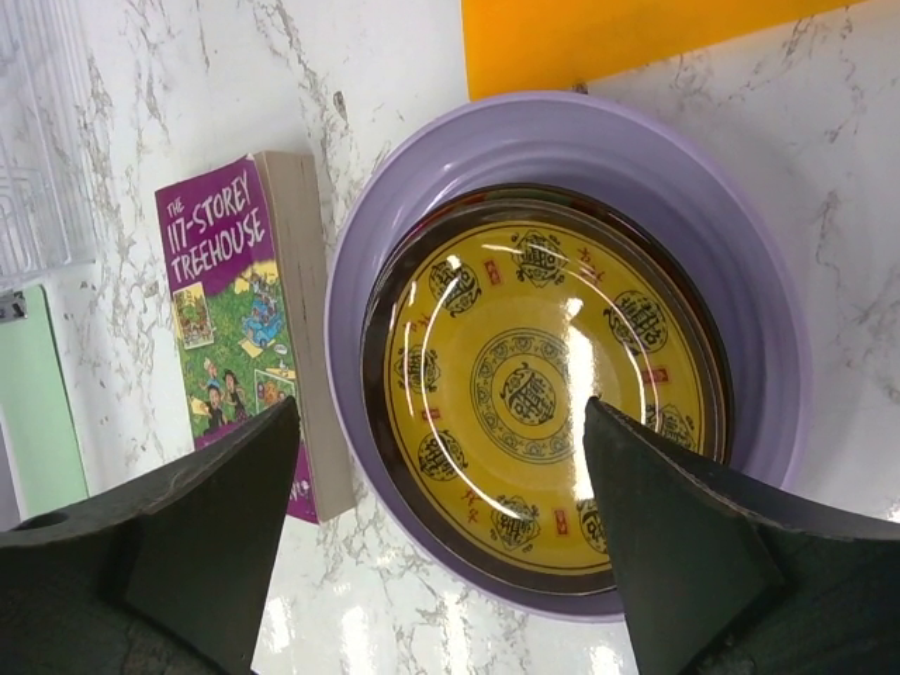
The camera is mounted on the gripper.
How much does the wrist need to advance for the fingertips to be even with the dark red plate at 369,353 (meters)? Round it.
Approx. 0.08 m
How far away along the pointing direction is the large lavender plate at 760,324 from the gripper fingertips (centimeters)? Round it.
Approx. 3 cm
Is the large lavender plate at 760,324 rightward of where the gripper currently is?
Yes
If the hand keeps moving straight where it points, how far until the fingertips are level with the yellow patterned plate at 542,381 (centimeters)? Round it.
Approx. 4 cm
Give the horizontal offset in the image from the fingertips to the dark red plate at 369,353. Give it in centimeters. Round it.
Left: 3 cm
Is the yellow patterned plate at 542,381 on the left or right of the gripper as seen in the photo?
Right
